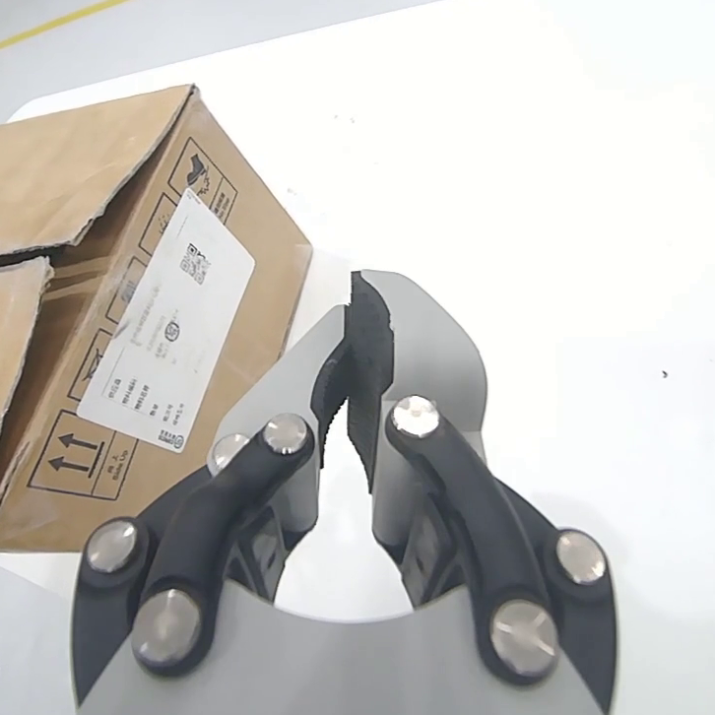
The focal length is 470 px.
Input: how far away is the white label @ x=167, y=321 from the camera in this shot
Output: about 25.2 cm
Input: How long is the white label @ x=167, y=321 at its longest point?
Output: about 13.0 cm
